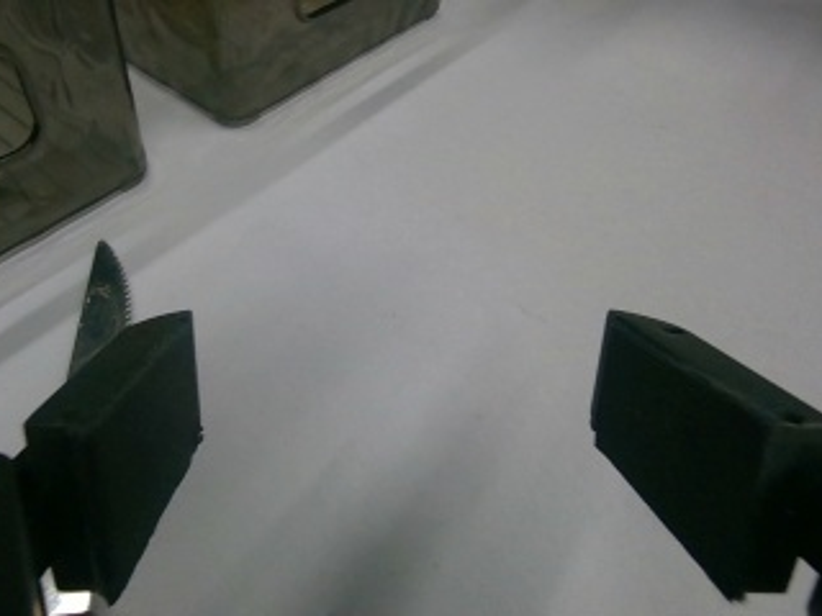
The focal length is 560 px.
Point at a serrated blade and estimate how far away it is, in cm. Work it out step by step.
Location: (106, 299)
Edge pixels: (83, 308), (128, 317)
Apparent size = sqrt((128 - 83)^2 + (317 - 308)^2) = 46 px
Actual size ≈ 1.4 cm
Distance = focal length * actual size / apparent size = 560 * 1.4 / 46 = 17.0 cm
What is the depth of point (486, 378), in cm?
16.2
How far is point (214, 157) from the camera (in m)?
0.208
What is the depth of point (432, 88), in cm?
24.8
